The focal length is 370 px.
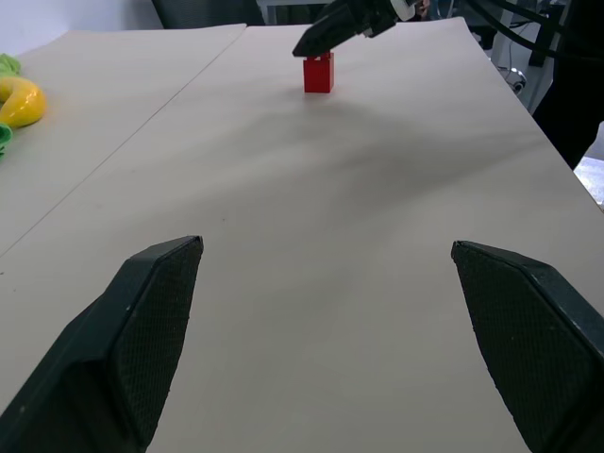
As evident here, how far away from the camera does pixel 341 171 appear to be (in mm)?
308

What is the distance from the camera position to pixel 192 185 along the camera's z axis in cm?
31.2

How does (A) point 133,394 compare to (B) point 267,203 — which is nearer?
(A) point 133,394

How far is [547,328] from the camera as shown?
0.212 ft

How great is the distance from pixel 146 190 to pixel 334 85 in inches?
10.68

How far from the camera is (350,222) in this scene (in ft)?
0.84

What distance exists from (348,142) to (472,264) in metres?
0.27

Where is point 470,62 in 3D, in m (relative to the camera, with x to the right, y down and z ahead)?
(0.232, -0.228, 0.507)

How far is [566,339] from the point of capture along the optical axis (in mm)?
61

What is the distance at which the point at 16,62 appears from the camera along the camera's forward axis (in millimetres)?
499

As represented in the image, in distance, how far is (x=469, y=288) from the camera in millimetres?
93

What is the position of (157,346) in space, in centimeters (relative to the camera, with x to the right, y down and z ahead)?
(-2.8, 2.3, 7.1)

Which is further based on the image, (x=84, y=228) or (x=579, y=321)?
(x=84, y=228)

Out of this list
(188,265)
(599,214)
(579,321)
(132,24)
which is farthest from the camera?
(132,24)

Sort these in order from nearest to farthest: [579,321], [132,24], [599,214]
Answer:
[579,321] → [599,214] → [132,24]

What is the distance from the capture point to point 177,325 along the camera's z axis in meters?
0.08

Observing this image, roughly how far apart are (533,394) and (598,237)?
0.718ft

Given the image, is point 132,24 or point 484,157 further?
point 132,24

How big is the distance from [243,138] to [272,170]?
7.5 cm

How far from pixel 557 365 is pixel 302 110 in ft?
1.25

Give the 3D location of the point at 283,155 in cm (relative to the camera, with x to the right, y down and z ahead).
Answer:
(-1.7, -6.6, 33.7)

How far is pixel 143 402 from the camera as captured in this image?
0.216ft

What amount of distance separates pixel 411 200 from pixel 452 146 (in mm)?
95
